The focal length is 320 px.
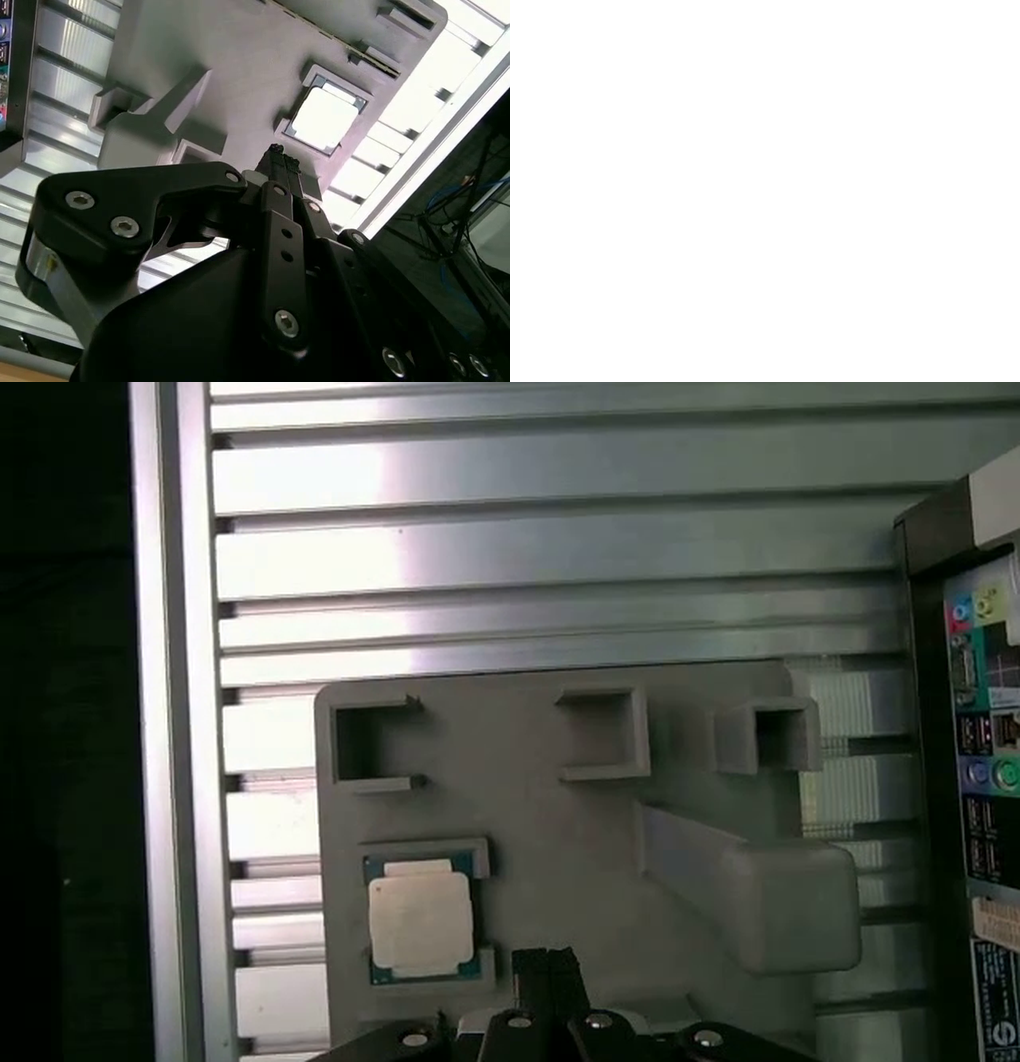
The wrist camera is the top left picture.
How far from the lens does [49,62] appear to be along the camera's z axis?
259 millimetres

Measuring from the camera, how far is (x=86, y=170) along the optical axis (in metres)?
0.321

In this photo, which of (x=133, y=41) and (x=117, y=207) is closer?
(x=117, y=207)

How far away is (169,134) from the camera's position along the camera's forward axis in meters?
0.143

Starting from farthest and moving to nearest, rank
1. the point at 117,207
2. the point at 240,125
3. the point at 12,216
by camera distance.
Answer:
the point at 12,216
the point at 240,125
the point at 117,207

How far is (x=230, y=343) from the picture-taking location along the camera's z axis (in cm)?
6.1

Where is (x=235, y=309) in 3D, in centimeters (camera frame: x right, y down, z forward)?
(-0.4, 2.6, 6.9)

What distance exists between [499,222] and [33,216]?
1458 mm

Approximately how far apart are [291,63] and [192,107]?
85 mm

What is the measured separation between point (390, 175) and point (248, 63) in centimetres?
16.9

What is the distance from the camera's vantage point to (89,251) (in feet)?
0.220

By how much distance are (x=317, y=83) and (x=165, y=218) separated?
0.188 metres

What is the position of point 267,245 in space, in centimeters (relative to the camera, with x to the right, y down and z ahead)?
(0.4, 1.5, 8.3)

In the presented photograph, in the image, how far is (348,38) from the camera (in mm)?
235

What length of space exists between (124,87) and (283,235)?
0.748ft

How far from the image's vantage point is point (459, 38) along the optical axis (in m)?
0.237

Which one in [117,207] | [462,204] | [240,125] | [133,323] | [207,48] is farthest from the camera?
[462,204]

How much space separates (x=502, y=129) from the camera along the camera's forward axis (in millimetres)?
1072

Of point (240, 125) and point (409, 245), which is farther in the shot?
point (409, 245)

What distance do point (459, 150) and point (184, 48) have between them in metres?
1.238

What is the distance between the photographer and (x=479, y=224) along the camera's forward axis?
3.832 ft

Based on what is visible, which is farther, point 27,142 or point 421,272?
point 421,272

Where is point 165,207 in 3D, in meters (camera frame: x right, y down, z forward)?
(-0.026, 0.005, 0.092)
